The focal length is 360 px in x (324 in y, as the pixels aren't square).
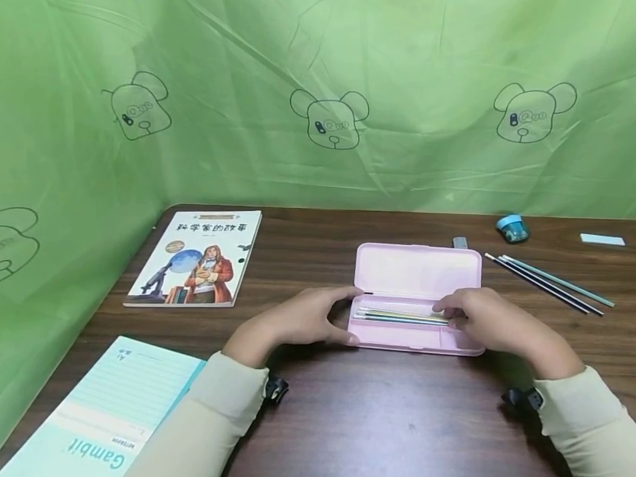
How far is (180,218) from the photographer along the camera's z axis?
76.0 centimetres

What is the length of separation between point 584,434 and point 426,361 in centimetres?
20.3

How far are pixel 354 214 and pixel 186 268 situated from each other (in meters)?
0.33

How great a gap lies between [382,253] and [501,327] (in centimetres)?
22.6

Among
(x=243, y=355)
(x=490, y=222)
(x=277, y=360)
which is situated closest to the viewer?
(x=243, y=355)

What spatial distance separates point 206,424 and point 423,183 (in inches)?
20.23

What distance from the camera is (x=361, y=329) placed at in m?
0.54

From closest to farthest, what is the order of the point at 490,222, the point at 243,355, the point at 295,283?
1. the point at 243,355
2. the point at 295,283
3. the point at 490,222

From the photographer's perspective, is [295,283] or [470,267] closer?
[470,267]

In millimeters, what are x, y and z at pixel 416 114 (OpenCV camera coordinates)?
(151, -212, 533)

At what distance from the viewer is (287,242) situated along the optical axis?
2.278ft

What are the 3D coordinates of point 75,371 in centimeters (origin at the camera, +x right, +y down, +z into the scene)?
(-32.9, 20.3, 56.8)

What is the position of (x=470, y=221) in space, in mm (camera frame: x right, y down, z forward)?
(308, -38, 697)

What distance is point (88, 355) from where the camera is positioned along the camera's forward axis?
58.4cm

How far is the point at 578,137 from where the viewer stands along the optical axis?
0.53 m

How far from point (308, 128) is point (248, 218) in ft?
0.81

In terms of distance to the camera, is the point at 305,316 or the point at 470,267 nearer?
the point at 305,316

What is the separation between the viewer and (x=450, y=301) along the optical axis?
49.3 cm

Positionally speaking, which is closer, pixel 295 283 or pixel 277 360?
pixel 277 360

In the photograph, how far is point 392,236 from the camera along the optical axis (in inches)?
27.10

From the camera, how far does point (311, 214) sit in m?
0.76

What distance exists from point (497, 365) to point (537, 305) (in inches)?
5.31

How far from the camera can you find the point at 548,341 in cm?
37.7
